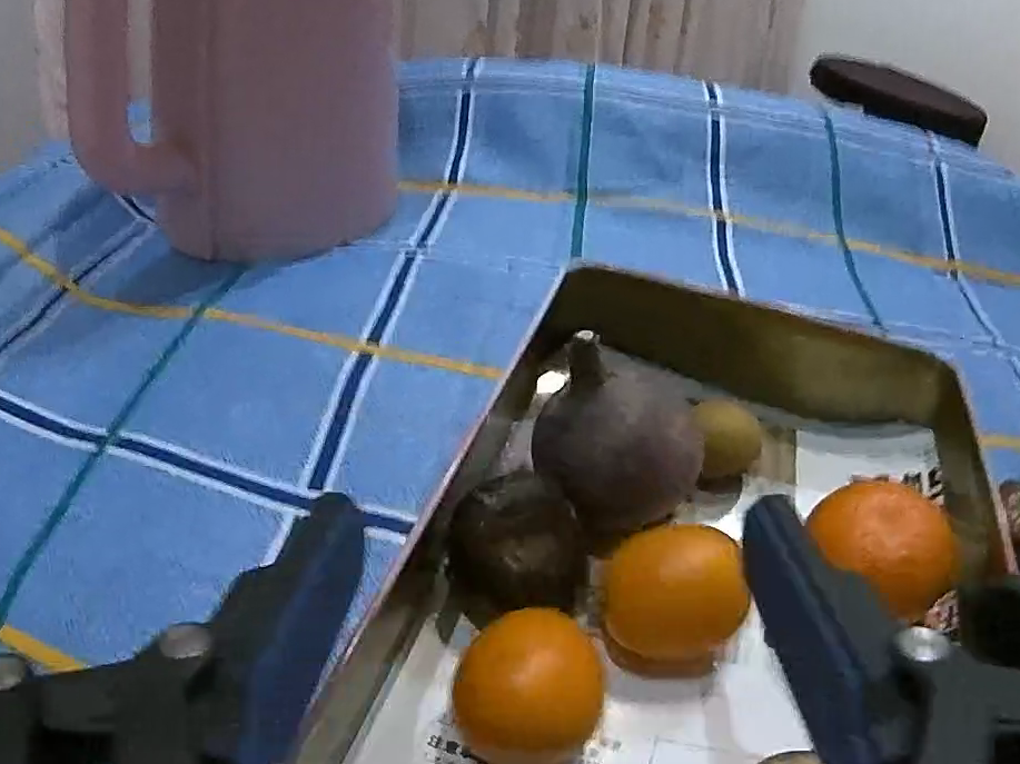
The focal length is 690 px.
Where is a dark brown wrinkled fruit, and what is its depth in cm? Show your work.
Pixel: (619, 442)
Endpoints: (546, 402), (683, 499)
Apparent size = sqrt((683 - 546)**2 + (499 - 402)**2) = 168 px
True size ~ 4.7 cm
Depth = focal length * true size / apparent size = 690 * 4.7 / 168 = 19.3 cm
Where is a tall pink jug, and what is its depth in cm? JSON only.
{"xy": [266, 155], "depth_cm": 28.5}
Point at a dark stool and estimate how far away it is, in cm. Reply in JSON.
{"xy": [890, 95], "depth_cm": 181.0}
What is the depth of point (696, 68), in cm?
194.9
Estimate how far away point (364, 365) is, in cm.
25.0
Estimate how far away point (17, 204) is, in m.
0.27
